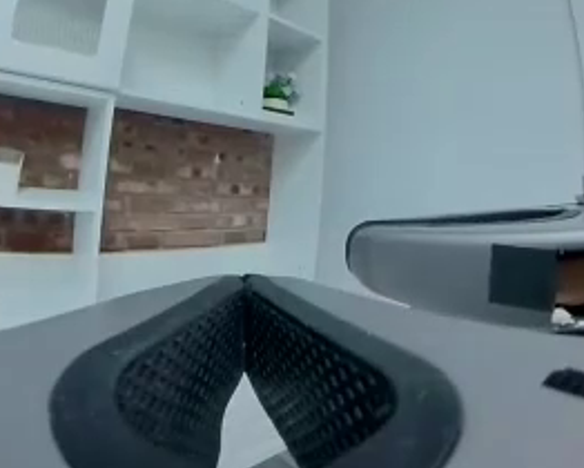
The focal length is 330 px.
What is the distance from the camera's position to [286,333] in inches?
3.92

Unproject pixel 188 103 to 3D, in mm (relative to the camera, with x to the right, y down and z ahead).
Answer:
(-252, -308, 752)

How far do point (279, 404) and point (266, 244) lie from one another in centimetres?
124.6

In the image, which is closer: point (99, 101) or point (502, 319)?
point (502, 319)

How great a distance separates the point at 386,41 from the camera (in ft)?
4.031

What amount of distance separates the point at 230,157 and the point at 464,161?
2.743ft

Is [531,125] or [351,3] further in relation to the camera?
[351,3]

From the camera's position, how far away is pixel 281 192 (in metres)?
1.278

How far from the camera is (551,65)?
866mm

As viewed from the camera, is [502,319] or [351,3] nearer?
[502,319]

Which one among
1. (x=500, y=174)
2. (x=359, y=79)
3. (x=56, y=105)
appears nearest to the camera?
(x=56, y=105)

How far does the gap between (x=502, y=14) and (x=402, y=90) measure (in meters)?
0.461

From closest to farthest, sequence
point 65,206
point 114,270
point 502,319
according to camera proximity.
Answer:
point 502,319 → point 65,206 → point 114,270

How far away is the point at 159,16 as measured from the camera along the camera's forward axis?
2.732ft

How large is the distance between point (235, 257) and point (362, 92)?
0.847 m

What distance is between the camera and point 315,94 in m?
1.106

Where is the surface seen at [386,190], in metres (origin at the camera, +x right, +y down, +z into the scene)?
(0.372, -0.158, 1.336)

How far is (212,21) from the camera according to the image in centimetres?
88.3

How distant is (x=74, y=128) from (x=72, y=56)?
35.6 centimetres

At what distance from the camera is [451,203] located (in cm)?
117.0

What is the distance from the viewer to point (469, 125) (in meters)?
1.084

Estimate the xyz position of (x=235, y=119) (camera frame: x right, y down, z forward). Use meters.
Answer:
(-0.164, -0.331, 0.943)

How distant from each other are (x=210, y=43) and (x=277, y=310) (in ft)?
3.703
